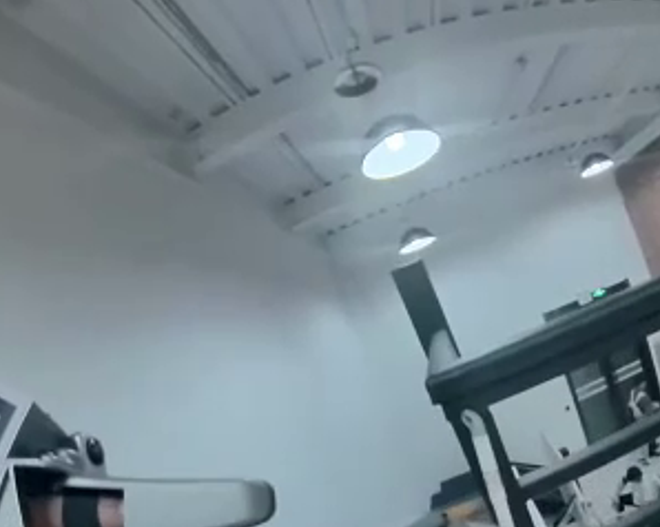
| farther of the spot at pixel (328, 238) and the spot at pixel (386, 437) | the spot at pixel (328, 238) |
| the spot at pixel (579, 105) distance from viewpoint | 3.9 m |
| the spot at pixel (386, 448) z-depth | 4.5 m |
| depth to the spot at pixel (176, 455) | 1.5 m |
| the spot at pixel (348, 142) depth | 3.8 m |
